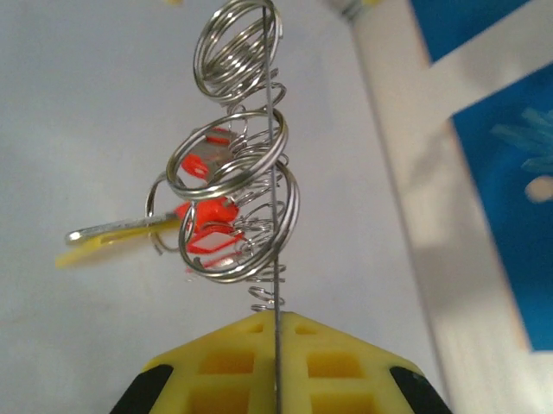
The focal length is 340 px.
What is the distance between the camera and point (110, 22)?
364mm

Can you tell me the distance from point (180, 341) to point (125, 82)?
0.867 ft

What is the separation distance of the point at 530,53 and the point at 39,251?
0.74 meters

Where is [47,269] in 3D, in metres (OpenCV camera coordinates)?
(-0.169, 0.046, 0.250)

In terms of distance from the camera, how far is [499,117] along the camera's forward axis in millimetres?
581

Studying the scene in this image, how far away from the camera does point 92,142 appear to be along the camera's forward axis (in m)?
0.31

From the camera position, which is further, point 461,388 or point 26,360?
point 461,388

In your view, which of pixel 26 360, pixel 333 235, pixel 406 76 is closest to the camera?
pixel 26 360

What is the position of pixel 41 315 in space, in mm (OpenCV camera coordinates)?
(-166, 77, 238)

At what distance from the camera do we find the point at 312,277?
431 millimetres

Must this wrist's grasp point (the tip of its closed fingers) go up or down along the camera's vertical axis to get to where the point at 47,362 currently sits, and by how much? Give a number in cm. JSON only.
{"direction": "down", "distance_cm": 7.4}

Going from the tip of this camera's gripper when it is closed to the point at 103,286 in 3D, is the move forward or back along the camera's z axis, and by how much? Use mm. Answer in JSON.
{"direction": "forward", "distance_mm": 176}

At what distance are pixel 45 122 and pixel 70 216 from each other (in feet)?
0.28

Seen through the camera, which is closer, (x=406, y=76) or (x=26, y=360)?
(x=26, y=360)

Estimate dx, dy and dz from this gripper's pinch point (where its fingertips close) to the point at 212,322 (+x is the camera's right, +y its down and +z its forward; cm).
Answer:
(-6.0, 7.6, 22.8)

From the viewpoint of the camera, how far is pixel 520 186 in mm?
541

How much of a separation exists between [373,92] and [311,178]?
0.40 m

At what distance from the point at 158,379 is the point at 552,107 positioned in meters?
0.68

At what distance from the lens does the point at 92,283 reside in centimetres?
26.6

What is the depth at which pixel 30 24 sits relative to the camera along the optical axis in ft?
1.00

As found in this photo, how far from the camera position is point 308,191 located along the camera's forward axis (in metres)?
0.49

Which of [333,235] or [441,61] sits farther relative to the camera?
[441,61]

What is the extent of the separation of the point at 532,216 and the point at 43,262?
0.63 m

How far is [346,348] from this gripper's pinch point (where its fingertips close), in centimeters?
2.7

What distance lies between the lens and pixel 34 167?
0.27 meters

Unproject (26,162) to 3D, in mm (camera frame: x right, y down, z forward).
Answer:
(-196, -35, 265)

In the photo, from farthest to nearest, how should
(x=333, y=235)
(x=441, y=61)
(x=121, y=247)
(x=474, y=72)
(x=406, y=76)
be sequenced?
(x=406, y=76)
(x=441, y=61)
(x=474, y=72)
(x=333, y=235)
(x=121, y=247)
